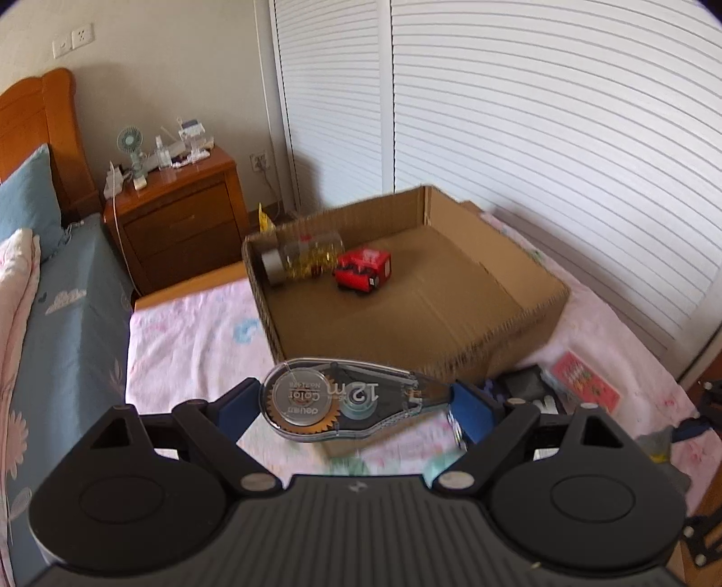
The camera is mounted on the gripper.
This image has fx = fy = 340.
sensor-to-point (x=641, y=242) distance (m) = 0.37
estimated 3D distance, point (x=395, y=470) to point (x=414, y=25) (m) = 0.77
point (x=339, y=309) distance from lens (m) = 0.36
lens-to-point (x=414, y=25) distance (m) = 0.52
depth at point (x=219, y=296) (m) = 0.40
